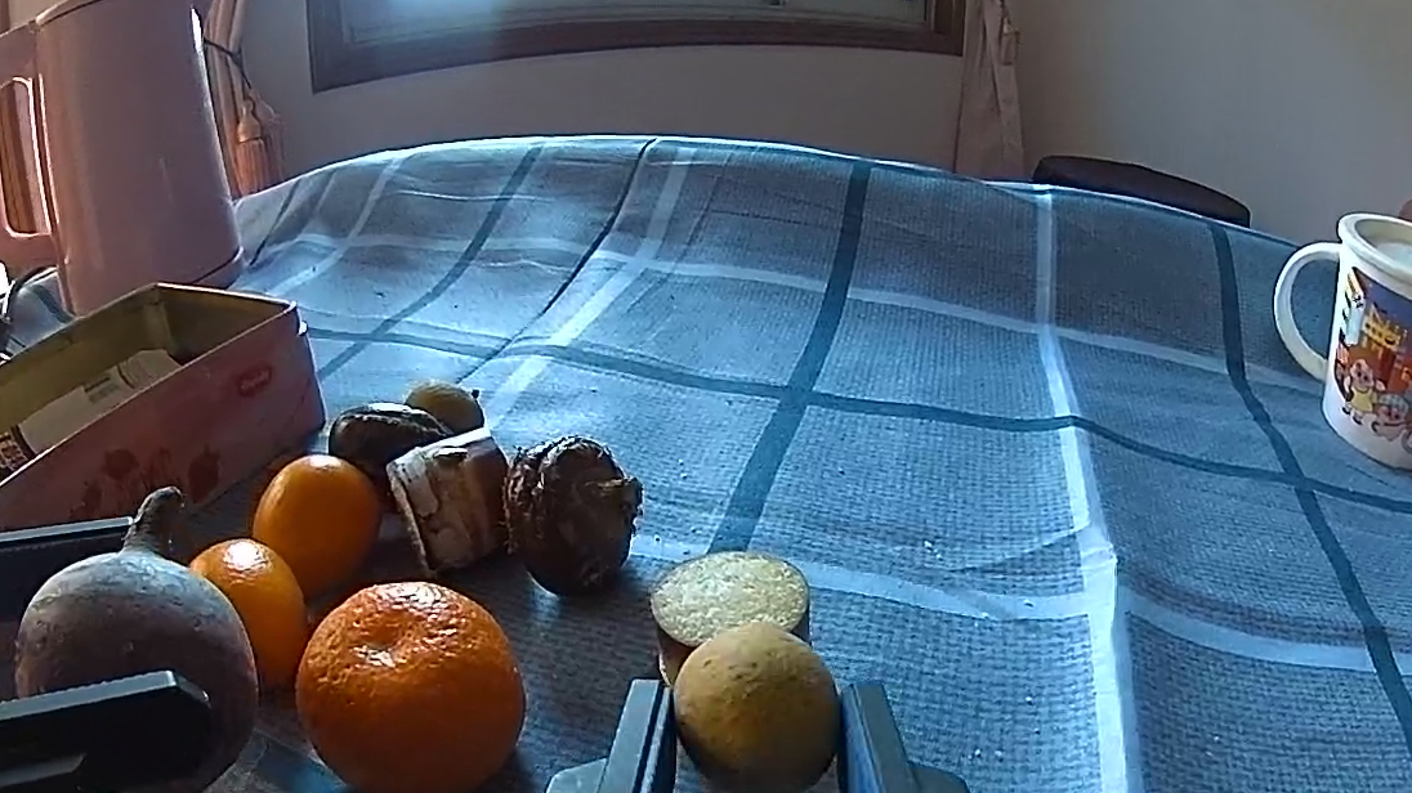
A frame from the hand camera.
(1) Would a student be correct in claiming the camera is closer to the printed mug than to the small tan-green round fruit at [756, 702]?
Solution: no
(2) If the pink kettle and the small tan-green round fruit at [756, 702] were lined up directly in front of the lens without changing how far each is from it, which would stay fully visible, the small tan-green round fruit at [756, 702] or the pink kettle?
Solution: the small tan-green round fruit
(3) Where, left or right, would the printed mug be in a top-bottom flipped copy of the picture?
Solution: right
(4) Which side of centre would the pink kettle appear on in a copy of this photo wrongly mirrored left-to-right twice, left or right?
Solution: left
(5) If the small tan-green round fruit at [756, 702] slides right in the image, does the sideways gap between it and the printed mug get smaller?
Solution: yes
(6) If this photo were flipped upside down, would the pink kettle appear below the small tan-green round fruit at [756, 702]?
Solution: yes
